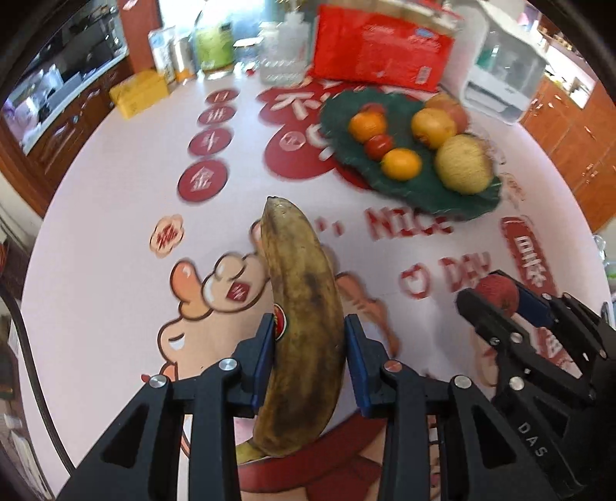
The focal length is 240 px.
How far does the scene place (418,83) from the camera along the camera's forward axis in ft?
1.107

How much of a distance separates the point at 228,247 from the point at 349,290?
9.9cm

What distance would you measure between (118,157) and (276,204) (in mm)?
295

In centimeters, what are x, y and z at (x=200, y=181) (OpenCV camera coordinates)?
(-10.6, -7.9, 21.0)

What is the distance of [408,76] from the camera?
322 mm

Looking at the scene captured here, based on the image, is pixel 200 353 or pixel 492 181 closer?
pixel 200 353

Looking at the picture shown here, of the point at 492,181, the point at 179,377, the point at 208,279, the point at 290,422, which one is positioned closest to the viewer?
the point at 290,422

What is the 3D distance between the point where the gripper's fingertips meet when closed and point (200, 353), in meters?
0.081

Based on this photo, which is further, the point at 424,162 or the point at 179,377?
the point at 424,162

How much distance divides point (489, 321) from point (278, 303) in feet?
0.357

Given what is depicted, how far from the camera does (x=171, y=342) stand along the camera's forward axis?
145mm

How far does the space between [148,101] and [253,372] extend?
482 mm

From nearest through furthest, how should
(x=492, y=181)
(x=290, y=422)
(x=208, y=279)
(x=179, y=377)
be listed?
(x=290, y=422), (x=179, y=377), (x=208, y=279), (x=492, y=181)

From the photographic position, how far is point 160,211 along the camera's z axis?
19.3cm

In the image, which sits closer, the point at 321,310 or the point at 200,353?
the point at 321,310

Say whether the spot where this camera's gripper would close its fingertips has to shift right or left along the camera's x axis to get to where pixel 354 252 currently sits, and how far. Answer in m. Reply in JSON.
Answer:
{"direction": "right", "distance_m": 0.038}

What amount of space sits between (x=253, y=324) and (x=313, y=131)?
22.5 centimetres

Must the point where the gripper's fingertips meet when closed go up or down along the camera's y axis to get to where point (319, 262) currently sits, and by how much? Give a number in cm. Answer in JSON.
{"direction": "up", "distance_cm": 3.4}

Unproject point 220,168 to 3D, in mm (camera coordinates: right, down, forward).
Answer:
(-88, -95, 218)

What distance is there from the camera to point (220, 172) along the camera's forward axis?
216 mm

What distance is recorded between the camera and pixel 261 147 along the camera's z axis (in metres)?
0.234

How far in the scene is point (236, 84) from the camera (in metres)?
0.319

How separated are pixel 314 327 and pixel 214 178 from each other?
0.185 meters

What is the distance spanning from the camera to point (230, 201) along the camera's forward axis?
200 mm

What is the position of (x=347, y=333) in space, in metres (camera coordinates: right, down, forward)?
(0.018, 0.032, 0.100)

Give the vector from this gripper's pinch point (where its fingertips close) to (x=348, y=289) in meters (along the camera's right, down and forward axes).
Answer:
(0.031, -0.014, 0.040)

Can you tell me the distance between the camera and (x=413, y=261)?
0.184 meters
